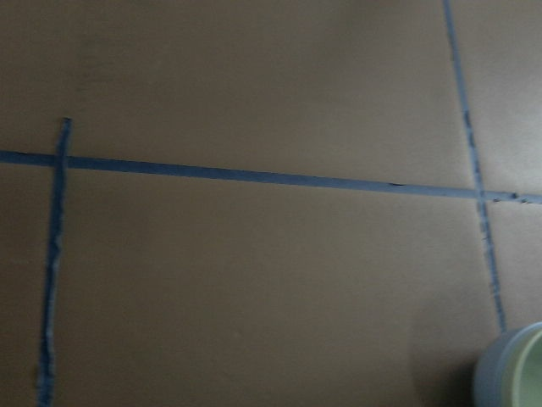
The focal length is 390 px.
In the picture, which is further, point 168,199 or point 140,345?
point 168,199

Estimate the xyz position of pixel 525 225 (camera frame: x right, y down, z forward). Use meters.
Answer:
(0.262, 0.021, 0.406)

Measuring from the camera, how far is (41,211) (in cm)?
30.3

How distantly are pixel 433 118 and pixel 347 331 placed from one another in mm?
236

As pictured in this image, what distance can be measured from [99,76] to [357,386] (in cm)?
34.4

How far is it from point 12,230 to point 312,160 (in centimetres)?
25.1

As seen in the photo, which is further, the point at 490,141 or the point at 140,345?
the point at 490,141

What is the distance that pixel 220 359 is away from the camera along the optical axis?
12.19 inches

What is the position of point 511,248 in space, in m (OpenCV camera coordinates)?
(0.242, 0.042, 0.396)

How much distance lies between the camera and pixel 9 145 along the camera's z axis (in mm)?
310

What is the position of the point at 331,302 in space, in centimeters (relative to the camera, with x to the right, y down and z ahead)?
(5.2, 8.4, 34.2)

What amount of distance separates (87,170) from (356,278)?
245 mm

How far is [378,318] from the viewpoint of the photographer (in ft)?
1.141

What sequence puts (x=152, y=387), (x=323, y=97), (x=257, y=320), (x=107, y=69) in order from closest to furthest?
(x=152, y=387), (x=257, y=320), (x=107, y=69), (x=323, y=97)

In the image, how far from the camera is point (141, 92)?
1.136 feet

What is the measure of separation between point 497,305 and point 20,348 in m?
0.407

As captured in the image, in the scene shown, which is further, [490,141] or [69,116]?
[490,141]

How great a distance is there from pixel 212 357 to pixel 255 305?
0.052 m

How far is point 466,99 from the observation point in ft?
1.399

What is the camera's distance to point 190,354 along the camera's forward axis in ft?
1.001

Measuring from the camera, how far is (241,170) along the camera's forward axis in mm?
350

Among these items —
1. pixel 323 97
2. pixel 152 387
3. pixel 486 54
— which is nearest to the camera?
pixel 152 387

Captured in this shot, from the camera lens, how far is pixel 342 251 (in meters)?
0.355
